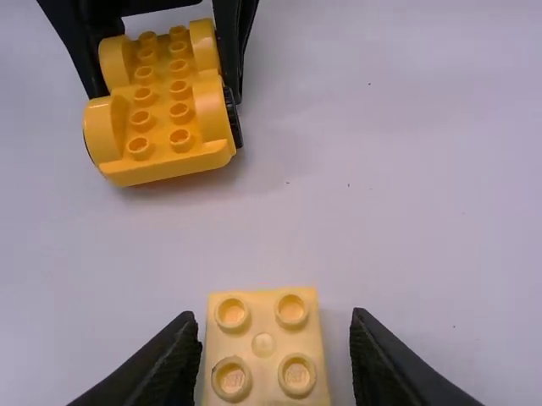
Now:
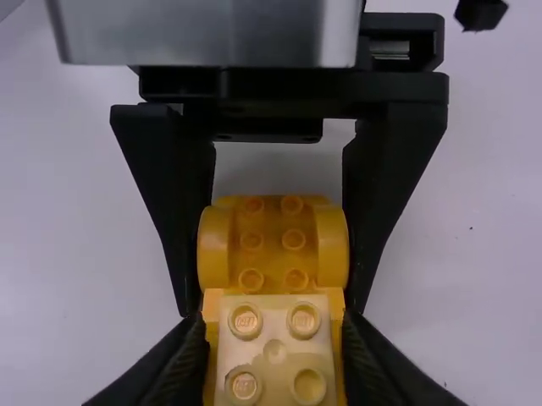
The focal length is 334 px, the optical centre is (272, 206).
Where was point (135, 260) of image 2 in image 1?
[72, 149]
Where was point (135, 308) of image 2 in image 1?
[73, 180]
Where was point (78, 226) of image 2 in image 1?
[15, 134]
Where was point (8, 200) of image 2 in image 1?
out of view
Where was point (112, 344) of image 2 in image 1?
[53, 208]
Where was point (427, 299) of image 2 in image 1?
[333, 136]
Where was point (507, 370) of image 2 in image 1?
[400, 170]
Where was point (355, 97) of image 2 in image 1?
out of view
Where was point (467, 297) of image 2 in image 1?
[366, 130]
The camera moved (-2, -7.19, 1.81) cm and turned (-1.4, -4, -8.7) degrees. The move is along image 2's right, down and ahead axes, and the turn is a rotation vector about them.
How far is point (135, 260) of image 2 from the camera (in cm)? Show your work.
Same point in image 1: (72, 149)
Lens distortion: small
With the camera's turn undone = (72, 149) rotated by (1.4, 4, 8.7) degrees = (112, 116)
Shift in y = 116 - 260 = -144 px
Pixels from centre = 116 - 206 = -90 px
Depth = (focal length × move down - pixels from centre × move ahead) / shift = (334 × (-7.19) - (-90) × 1.81) / (-144) = (-2401.46 - (-162.9)) / (-144) = -2238.56 / (-144) = 15.5 cm
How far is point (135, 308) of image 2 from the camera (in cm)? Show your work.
Same point in image 1: (73, 180)
Lens distortion: small
With the camera's turn undone = (73, 180) rotated by (1.4, 4, 8.7) degrees = (109, 146)
Shift in y = 146 - 308 = -162 px
Pixels from centre = 146 - 206 = -60 px
Depth = (focal length × move down - pixels from centre × move ahead) / shift = (334 × (-7.19) - (-60) × 1.81) / (-162) = (-2401.46 - (-108.6)) / (-162) = -2292.86 / (-162) = 14.2 cm
